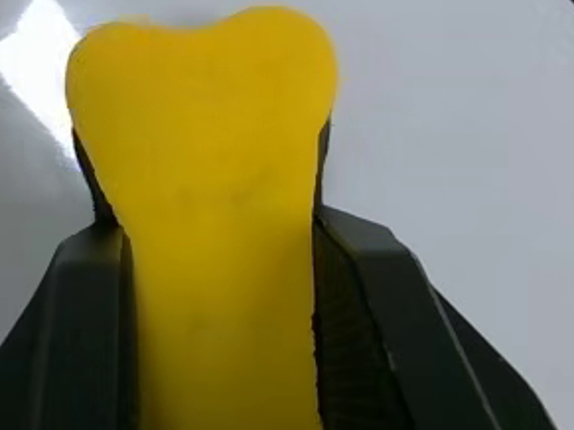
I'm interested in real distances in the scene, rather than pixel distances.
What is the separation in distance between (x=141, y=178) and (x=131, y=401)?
0.103ft

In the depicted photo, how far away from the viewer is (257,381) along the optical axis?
0.298ft

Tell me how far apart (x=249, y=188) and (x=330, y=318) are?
1.9 cm

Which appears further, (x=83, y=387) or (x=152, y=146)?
(x=152, y=146)

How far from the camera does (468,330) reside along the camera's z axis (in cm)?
7.7

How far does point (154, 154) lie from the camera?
94mm

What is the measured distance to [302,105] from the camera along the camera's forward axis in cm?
10.2

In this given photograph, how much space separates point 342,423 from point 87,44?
55mm

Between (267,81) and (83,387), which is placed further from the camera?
(267,81)

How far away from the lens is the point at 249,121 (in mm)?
99

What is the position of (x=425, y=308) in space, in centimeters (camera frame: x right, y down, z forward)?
(1.2, 0.9, 7.6)

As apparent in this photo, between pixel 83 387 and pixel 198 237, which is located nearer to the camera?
pixel 83 387

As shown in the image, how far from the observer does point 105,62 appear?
96 millimetres

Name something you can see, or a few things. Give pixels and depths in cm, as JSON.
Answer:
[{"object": "eraser", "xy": [210, 292], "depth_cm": 9.1}]

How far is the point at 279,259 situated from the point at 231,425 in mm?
20

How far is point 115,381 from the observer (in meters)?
0.066

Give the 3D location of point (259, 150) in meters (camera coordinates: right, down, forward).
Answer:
(-0.004, -0.008, 0.098)

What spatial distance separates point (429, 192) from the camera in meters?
0.121
